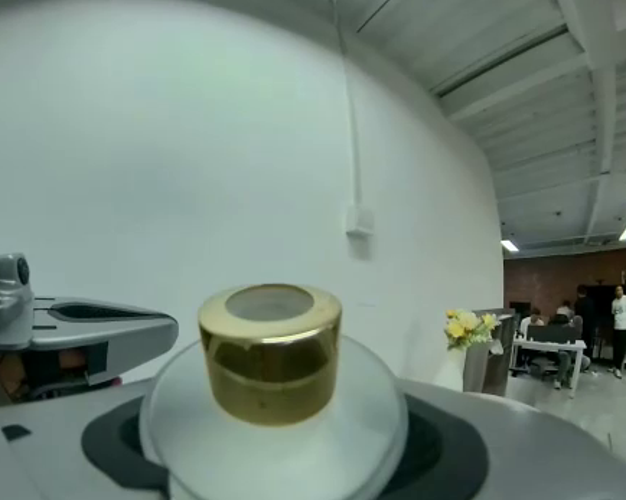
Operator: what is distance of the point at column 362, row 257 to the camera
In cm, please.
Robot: About 71.0 cm.
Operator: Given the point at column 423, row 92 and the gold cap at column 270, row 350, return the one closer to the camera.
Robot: I'd say the gold cap at column 270, row 350.
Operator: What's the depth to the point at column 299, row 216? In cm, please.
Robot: That's 60.0 cm.
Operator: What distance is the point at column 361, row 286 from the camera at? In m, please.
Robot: About 0.695 m from the camera.
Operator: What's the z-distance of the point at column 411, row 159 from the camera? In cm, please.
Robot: Depth: 94.9 cm.
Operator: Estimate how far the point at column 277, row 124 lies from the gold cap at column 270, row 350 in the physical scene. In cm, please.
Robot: roughly 67.6 cm
